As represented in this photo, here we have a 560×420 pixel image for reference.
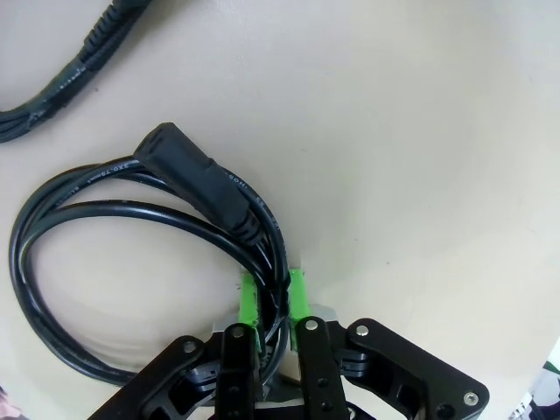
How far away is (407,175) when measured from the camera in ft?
0.472

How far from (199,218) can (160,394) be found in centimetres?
7.8

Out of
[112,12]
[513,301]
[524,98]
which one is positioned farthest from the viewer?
[513,301]

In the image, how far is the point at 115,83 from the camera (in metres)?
0.112

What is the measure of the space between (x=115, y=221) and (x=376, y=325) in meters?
0.121

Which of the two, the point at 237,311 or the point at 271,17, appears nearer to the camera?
the point at 271,17

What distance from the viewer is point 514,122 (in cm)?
13.9

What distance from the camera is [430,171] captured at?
0.144m

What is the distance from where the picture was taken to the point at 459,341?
202 millimetres

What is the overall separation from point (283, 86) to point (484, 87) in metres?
0.103

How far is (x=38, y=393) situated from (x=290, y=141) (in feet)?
0.947

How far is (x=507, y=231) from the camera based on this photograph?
166 millimetres

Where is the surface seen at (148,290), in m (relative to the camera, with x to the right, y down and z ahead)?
(-0.070, 0.040, 0.152)

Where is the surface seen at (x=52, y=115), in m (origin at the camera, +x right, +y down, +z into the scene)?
(-0.097, -0.042, 0.105)

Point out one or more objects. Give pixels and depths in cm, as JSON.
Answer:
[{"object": "chunky plug", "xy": [196, 168], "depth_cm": 10.4}]

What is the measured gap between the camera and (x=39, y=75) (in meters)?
0.104

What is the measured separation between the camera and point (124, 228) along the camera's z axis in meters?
0.138

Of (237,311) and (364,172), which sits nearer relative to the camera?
(364,172)
